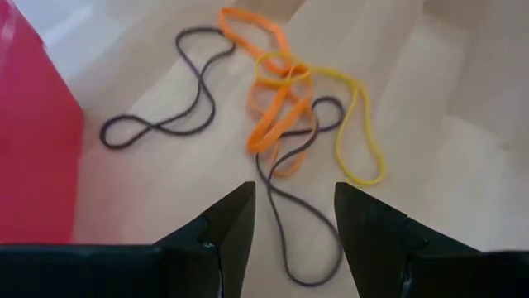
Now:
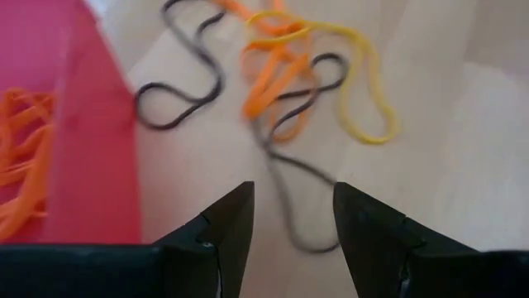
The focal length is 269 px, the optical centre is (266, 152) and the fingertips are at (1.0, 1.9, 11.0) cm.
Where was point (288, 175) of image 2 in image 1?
[286, 210]
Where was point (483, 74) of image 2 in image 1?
[461, 127]
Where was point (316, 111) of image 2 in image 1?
[313, 151]
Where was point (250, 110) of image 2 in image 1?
[255, 145]
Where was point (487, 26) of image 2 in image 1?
[467, 84]
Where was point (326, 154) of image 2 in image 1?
[321, 192]
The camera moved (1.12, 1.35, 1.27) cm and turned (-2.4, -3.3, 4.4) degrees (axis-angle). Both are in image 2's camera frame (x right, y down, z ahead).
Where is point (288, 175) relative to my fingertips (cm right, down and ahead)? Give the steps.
In image 1: (286, 210)
Lens distortion: small
With the camera's turn undone = (286, 210) rotated by (2.4, 3.3, -4.4) degrees = (305, 196)
Disparity in y = 196 − 175 = 21 px
Pixels from centre = 196 − 152 = 44 px
Depth = (focal length × move down − pixels from centre × move ahead) / disparity = (269 × 1.35 − 44 × 1.27) / 21 = (363.15 − 55.88) / 21 = 307.27 / 21 = 14.6 cm
Right of the camera = (x − centre x) × depth / focal length = (288 − 266) × 14.6 / 269 = 1.2 cm
Down from the camera = (y − centre y) × depth / focal length = (175 − 152) × 14.6 / 269 = 1.2 cm
From the fingertips = (right, down, depth) − fingertips = (1.2, 1.2, 14.6) − (1.0, 1.9, 11.0) = (0.2, -0.7, 3.6) cm
Between the fingers? no
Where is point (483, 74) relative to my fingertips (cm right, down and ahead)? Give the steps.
In image 1: (461, 127)
Lens distortion: small
With the camera's turn undone = (461, 127) rotated by (2.4, 3.3, -4.4) degrees = (484, 98)
Disparity in y = 98 − 74 = 24 px
Pixels from centre = 98 − 152 = -54 px
Depth = (focal length × move down − pixels from centre × move ahead) / disparity = (269 × 1.35 − (-54) × 1.27) / 24 = (363.15 − (-68.58)) / 24 = 431.73 / 24 = 18.0 cm
Right of the camera ≈ 14.7 cm
Down from the camera ≈ -5.3 cm
From the fingertips = (right, down, depth) − fingertips = (14.7, -5.3, 18.0) − (1.0, 1.9, 11.0) = (13.7, -7.2, 7.0) cm
Between the fingers? no
